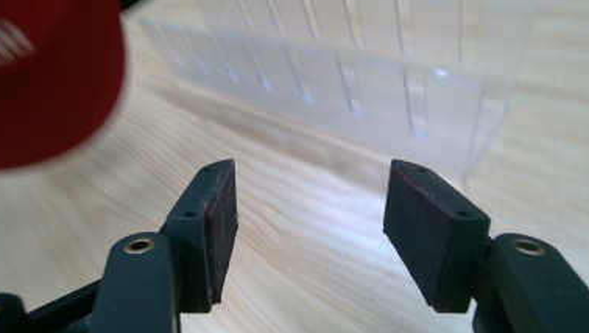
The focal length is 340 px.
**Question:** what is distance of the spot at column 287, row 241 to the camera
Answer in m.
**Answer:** Roughly 0.201 meters.

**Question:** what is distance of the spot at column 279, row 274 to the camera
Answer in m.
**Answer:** Roughly 0.189 meters.

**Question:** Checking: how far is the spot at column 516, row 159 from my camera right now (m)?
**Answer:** Roughly 0.196 meters.

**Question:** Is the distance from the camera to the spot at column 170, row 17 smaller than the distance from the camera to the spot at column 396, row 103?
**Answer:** No.

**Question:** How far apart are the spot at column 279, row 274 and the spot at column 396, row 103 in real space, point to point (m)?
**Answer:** Roughly 0.114 meters.

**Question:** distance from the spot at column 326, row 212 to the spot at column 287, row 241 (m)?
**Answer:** Roughly 0.029 meters.

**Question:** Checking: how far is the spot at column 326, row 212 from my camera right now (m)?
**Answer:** Roughly 0.206 meters.

